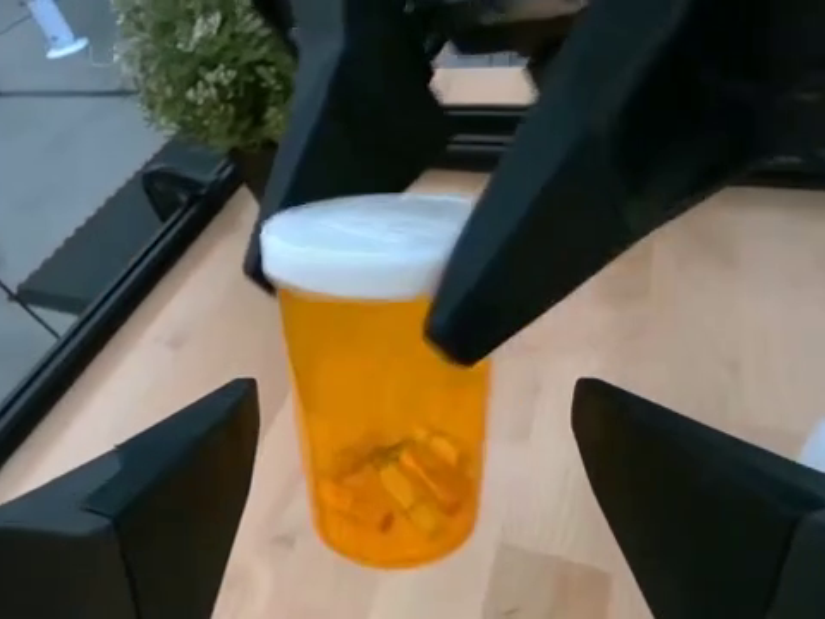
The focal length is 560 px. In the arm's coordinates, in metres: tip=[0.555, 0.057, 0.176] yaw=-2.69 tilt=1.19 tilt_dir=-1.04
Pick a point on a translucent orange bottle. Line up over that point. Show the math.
Translucent orange bottle: at (382, 404)
Going straight down, the gripper lands at: (417, 412)
Offset right in the picture ≈ -0.005 m
Offset up in the picture ≈ -0.010 m
Picture right, in the arm's axes = (cos(yaw), sin(yaw)) = (cos(-2.69), sin(-2.69)) = (-0.900, -0.436)
Picture up, in the arm's axes = (-sin(yaw), cos(yaw)) = (0.436, -0.900)
Move = offset right * picture right + offset up * picture up = -0.005 * (-0.900, -0.436) + (-0.010) * (0.436, -0.900) = (0.000, 0.011) m
Target = tip + move = (0.555, 0.057) + (0.000, 0.011) = (0.555, 0.068) m
Distance to move = sqrt(0.000^2 + 0.011^2) = 0.011 m
Lined up before the move (within 0.02 m)? 0.011 < 0.02, so yes
